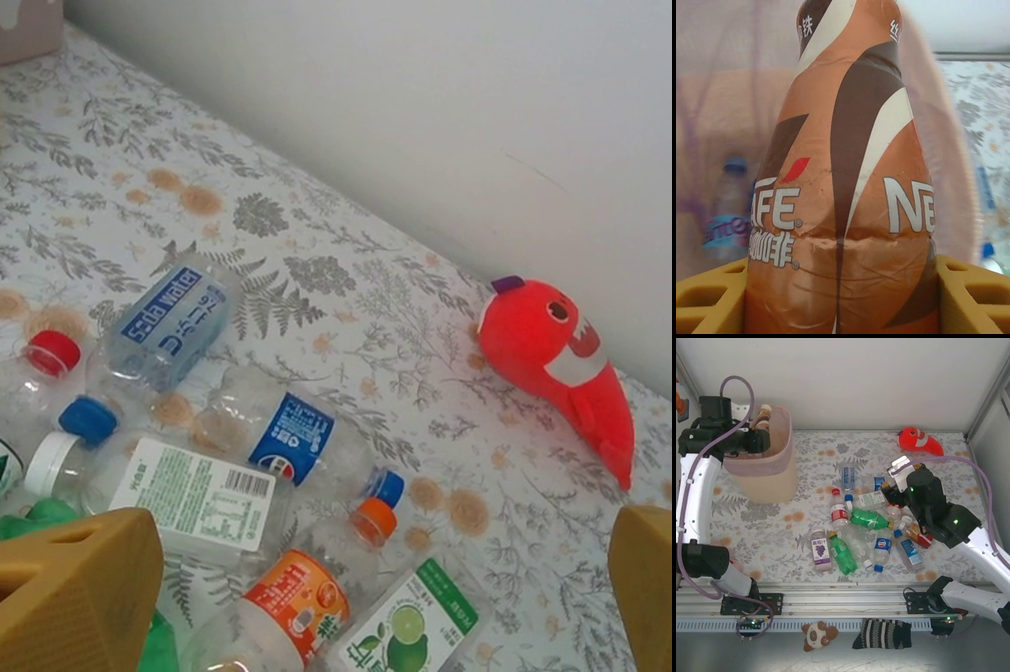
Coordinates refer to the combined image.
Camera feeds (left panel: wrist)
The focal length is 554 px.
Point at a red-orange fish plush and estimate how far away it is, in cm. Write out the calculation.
Location: (554, 350)
Endpoints: (493, 298), (633, 429)
Span in the image = sqrt((633 - 493)**2 + (429 - 298)**2) = 192 px
True span ~ 18.7 cm
Depth = focal length * true span / span in the image = 554 * 18.7 / 192 = 54.0 cm
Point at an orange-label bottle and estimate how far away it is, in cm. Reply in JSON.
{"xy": [300, 599], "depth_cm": 32.0}
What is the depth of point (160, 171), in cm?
54.9
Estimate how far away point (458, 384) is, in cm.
54.3
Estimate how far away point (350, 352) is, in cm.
51.4
